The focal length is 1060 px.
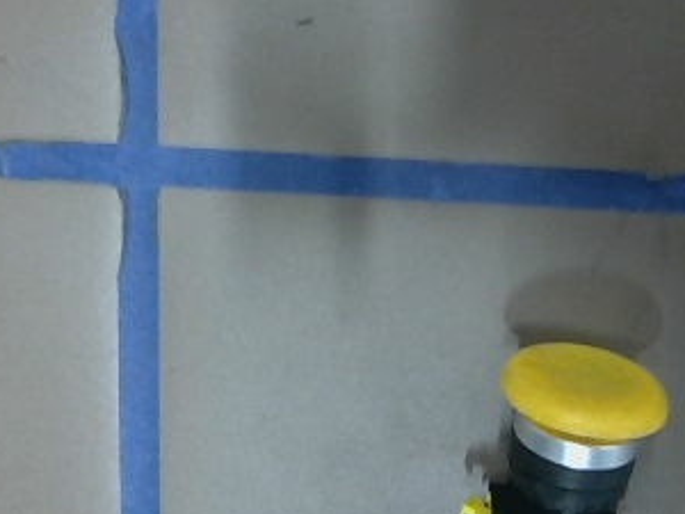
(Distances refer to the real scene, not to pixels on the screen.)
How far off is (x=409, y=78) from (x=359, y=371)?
2.89 inches

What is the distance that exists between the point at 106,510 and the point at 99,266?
6.5cm

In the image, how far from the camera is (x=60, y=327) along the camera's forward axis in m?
0.269

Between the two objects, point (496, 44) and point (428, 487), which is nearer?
point (496, 44)

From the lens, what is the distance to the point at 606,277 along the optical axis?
25.2 centimetres

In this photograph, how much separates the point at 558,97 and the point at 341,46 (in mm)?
52

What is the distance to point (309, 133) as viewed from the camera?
9.84 inches

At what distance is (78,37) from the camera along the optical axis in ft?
0.819

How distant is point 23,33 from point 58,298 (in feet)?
0.209

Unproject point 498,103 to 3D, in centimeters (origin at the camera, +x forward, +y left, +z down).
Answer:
(24.4, -3.6, -3.6)

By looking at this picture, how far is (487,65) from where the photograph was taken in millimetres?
242

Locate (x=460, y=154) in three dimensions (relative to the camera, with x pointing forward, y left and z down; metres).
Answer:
(0.248, -0.028, -0.024)

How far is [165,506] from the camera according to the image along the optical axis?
0.916 feet

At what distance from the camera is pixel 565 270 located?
0.830 ft

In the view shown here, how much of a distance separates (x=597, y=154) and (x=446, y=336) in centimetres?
5.8

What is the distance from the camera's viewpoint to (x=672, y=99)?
23.9 cm

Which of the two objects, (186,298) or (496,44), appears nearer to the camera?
(496,44)

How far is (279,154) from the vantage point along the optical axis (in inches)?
9.91

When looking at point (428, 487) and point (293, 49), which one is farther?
point (428, 487)

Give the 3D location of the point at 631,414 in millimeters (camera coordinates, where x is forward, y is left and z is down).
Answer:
(229, -63, 35)

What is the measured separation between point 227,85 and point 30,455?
0.107 metres
